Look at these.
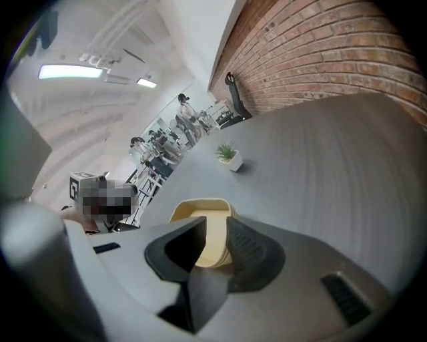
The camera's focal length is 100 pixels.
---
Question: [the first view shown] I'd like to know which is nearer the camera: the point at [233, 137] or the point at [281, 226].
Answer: The point at [281, 226]

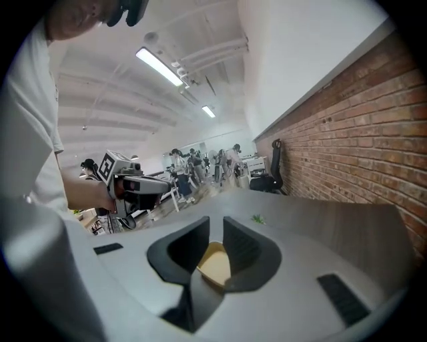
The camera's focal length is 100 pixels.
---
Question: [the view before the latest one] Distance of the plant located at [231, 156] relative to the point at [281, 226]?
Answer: 20.9 centimetres

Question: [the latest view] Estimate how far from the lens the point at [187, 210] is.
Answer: 74.8 centimetres

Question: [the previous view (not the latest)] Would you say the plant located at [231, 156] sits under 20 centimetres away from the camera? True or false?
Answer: False

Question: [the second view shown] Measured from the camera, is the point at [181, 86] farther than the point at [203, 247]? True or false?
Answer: True

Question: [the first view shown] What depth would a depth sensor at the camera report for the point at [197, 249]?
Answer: 8.3 centimetres

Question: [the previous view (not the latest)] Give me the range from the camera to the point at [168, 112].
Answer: 395.9 centimetres

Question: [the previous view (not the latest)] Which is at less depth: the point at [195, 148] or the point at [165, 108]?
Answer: The point at [195, 148]

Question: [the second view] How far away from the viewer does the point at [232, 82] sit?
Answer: 238.6 centimetres

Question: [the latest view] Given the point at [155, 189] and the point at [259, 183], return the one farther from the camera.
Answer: The point at [259, 183]

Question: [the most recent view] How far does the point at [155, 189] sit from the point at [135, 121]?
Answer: 532.9 centimetres

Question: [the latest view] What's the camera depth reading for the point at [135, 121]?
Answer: 353.8 centimetres

